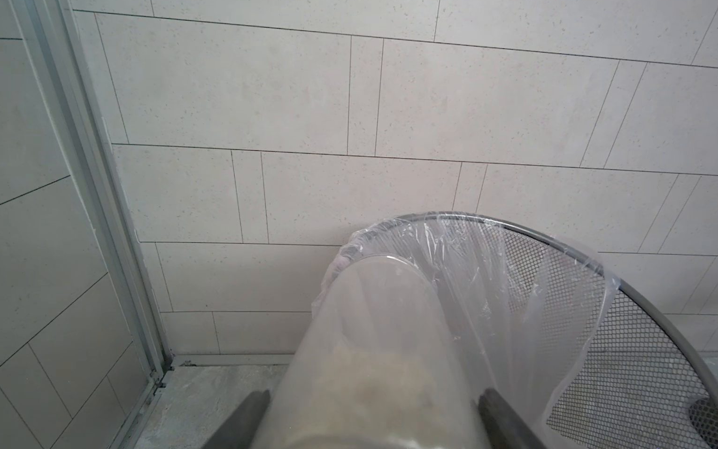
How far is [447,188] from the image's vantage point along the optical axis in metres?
0.45

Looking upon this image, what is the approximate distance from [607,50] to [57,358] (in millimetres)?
739

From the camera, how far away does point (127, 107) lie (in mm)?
390

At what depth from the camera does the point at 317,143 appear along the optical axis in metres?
0.41

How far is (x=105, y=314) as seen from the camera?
45.1 cm

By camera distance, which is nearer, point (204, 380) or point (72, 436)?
point (72, 436)

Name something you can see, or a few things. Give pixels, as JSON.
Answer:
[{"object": "clear lidless jar", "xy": [374, 316]}]

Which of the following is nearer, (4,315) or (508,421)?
(508,421)

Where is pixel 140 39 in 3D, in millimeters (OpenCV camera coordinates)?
(-241, -193, 359)

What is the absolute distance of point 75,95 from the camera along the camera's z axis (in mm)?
362

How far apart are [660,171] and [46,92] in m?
0.78

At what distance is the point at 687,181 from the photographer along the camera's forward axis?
0.45 metres

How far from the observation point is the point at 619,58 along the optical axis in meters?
0.37

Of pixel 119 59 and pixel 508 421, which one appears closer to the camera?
pixel 508 421

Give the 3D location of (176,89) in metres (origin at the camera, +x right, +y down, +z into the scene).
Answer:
(-0.215, -0.150, 0.382)

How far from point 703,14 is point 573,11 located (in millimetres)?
161

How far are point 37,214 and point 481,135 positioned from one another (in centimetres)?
51.9

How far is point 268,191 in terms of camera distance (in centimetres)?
44.0
